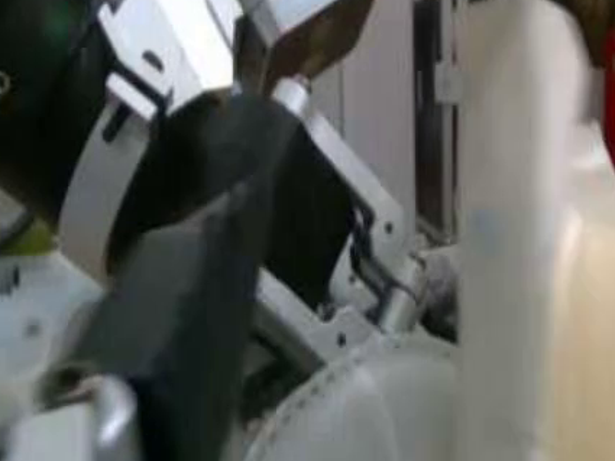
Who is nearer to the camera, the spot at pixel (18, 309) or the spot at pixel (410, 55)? the spot at pixel (18, 309)
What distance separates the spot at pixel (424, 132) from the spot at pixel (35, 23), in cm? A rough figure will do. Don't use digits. two hundred thirty-six centimetres
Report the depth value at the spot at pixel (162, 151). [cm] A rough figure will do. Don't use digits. nineteen centimetres
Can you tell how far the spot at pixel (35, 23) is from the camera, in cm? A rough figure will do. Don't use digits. twenty centimetres
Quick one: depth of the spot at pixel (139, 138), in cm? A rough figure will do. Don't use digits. nineteen centimetres
